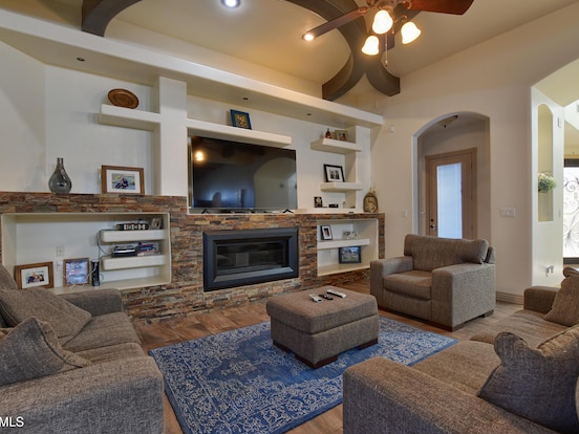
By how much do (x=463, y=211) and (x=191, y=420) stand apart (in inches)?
203

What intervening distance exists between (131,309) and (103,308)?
822 mm

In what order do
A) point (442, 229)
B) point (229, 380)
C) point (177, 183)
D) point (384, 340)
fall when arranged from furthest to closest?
point (442, 229), point (177, 183), point (384, 340), point (229, 380)

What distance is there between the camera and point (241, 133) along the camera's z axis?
136 inches

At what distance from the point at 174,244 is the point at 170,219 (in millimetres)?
266

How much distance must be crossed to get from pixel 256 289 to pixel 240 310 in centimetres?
36

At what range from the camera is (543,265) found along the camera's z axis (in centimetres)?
127

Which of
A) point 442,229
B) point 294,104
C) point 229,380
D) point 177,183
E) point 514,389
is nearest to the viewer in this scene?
point 514,389

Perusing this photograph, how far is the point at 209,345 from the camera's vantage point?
90.2 inches

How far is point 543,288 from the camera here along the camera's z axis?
1933 millimetres

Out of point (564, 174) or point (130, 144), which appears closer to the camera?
point (564, 174)

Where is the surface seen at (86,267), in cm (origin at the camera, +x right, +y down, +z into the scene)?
(-203, 51, 280)

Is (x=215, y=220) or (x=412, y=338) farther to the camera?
(x=215, y=220)

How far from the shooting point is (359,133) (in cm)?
471

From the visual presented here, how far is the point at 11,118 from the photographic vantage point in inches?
46.6

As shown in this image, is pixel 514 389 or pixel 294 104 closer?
pixel 514 389

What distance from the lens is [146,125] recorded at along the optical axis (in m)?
2.96

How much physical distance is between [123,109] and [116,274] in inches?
66.5

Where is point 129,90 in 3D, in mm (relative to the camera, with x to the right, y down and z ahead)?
(-1675, -1321, 2939)

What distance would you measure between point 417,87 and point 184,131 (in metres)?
3.04

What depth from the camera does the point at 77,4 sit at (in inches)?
20.1

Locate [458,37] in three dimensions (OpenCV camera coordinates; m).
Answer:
(0.72, -0.76, 1.21)

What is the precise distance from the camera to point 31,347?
0.92 metres
